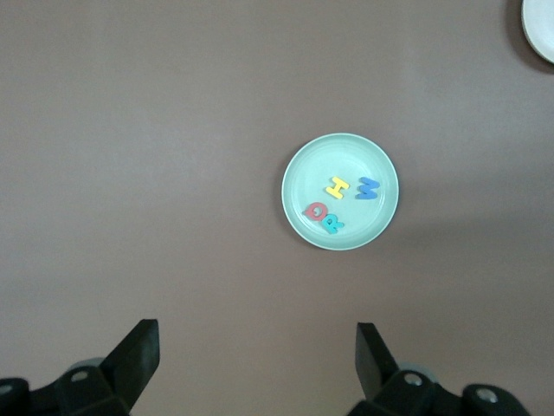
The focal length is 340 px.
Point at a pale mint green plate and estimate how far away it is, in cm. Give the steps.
Position in the image: (347, 156)
Opposite edges: (281, 191), (398, 191)
Apparent size = 398 − 281 = 117 px
Actual size ≈ 20.0 cm
Depth = focal length × actual size / apparent size = 340 × 20.0 / 117 = 58.1 cm
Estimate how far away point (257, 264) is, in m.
0.613
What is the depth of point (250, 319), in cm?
62.6
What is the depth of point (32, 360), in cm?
63.7
